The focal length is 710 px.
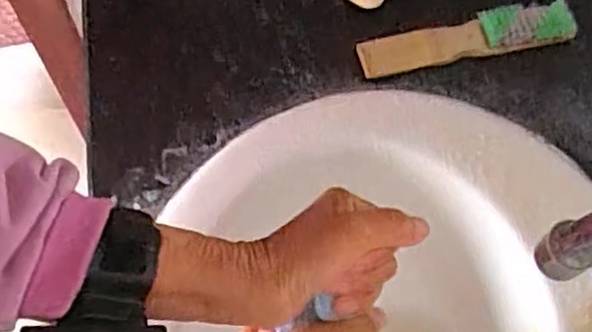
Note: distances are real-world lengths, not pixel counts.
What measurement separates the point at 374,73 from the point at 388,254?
10.38 inches

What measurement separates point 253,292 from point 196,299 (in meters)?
0.031

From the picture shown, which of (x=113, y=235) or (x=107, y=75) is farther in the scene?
(x=107, y=75)

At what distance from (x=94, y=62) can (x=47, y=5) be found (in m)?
0.344

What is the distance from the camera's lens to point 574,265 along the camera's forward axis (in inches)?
11.53

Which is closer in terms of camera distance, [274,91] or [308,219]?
[308,219]

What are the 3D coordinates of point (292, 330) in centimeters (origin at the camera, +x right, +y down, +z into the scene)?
(-0.2, 10.2, 43.5)

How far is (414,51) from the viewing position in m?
0.653

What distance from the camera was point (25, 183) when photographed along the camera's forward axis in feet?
1.157

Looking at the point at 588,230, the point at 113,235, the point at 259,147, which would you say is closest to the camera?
the point at 588,230

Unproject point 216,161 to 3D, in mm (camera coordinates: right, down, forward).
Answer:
(-66, -3, 605)

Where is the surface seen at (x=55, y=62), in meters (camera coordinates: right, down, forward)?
(-0.328, -0.141, 1.019)

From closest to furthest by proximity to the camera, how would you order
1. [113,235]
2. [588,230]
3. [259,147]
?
[588,230]
[113,235]
[259,147]

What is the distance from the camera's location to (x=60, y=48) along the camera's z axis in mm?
1003

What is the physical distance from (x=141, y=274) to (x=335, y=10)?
0.384 meters

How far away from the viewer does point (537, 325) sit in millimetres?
574

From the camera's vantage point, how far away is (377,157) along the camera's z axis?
626 mm

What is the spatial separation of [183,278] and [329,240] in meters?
0.083

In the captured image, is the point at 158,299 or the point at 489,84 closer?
the point at 158,299

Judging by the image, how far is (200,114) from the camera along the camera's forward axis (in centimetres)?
63.9

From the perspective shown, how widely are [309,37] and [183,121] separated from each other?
14.1 cm

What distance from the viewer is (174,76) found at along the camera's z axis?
659 mm

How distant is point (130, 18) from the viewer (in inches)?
26.91
